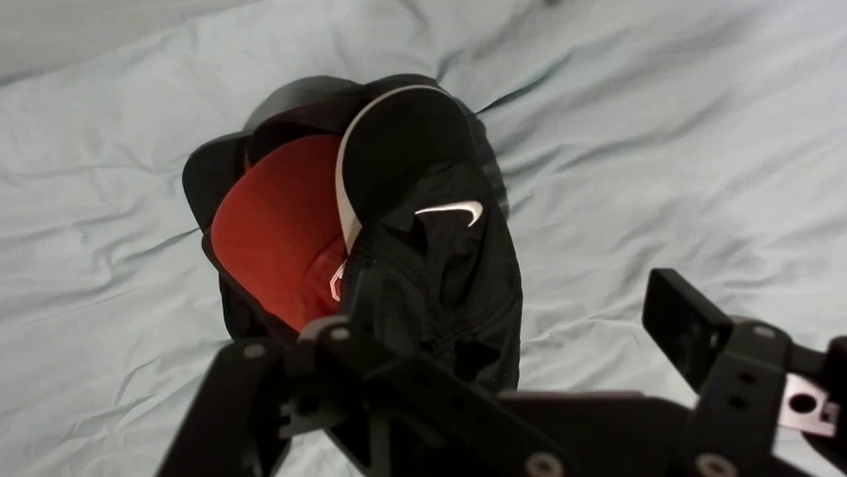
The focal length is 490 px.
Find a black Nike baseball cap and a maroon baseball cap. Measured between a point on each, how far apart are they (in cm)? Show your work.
Black Nike baseball cap: pixel (433, 258), depth ≈ 33.9 cm
Maroon baseball cap: pixel (278, 212), depth ≈ 32.3 cm
Gap across the image ≈ 10.8 cm
Depth gap = 33.9 − 32.3 = 1.6 cm
Distance = √(gap across the image² + depth gap²) = √(10.8² + 1.6²) = 10.9 cm
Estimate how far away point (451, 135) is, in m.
0.343
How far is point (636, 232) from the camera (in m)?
0.433
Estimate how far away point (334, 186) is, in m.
0.331
